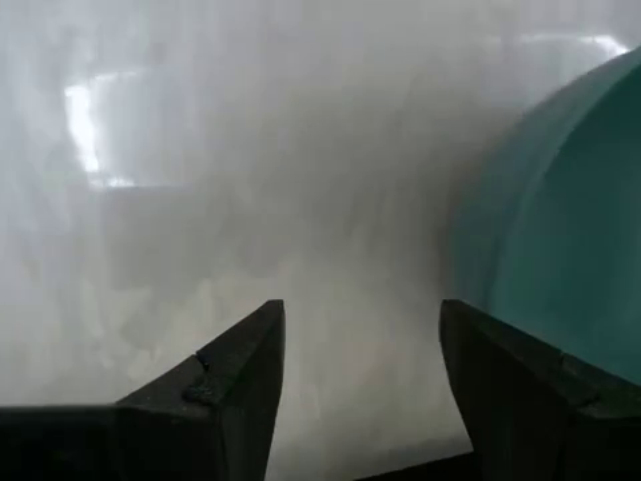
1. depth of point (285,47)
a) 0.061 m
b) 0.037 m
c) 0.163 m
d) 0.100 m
c)
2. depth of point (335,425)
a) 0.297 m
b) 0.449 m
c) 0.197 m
c)
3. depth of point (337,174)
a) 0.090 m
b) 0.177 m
b)
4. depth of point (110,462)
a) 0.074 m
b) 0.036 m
b)
